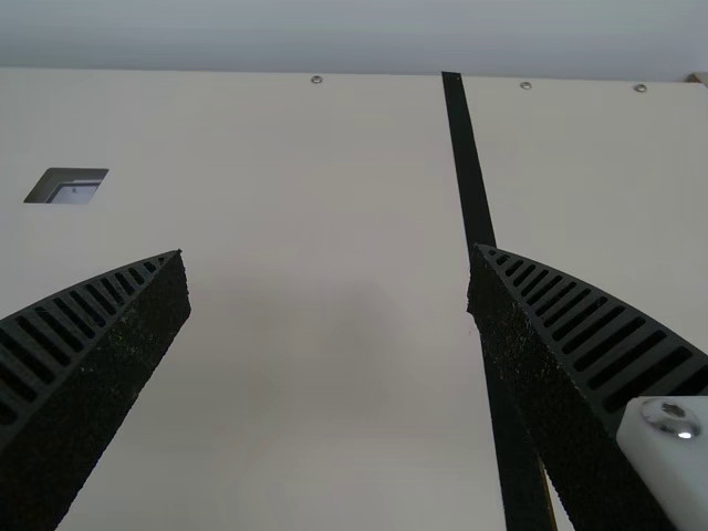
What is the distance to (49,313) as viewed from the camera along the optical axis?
87 millimetres

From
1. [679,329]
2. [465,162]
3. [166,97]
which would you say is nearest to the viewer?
[679,329]

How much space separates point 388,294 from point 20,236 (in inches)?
12.73

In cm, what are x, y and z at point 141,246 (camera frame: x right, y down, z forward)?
(-18.3, -1.6, 37.0)

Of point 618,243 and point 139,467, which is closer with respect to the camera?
point 139,467

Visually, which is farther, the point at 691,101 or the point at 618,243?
the point at 691,101

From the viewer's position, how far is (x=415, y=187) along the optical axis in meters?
0.419

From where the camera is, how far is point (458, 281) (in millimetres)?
351

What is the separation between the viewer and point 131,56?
0.580m

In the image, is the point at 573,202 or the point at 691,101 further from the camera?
the point at 691,101

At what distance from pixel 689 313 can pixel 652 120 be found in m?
0.271

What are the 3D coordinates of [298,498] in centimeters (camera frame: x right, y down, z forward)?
(-3.3, 13.6, 25.1)

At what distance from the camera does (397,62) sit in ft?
1.899

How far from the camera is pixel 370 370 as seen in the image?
0.991 ft

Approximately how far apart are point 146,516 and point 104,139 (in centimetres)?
38.3

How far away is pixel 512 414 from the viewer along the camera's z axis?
282 mm

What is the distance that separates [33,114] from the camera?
1.608ft

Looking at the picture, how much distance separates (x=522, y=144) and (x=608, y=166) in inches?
3.48

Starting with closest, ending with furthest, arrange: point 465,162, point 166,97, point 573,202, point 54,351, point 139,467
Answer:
point 54,351
point 139,467
point 573,202
point 465,162
point 166,97

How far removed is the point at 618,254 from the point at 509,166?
0.135 meters

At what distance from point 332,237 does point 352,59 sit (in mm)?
320

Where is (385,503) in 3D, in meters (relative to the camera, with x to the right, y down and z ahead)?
(0.018, 0.138, 0.250)

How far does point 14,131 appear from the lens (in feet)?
1.542
